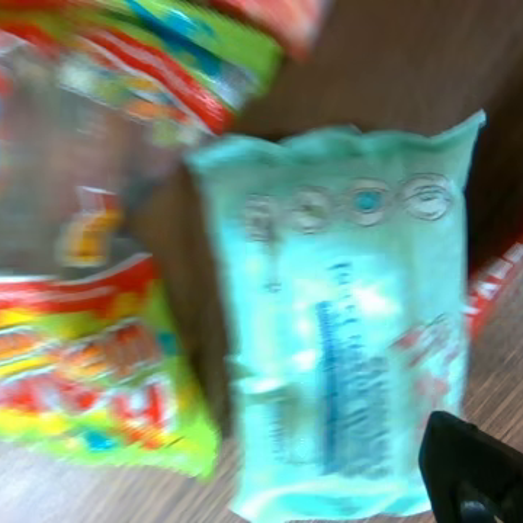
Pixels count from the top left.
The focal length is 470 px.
**Question:** What's the distance from the claw tips to the candy bag near (336, 202), in millimeters? Leave out the unit.
**Answer:** 82

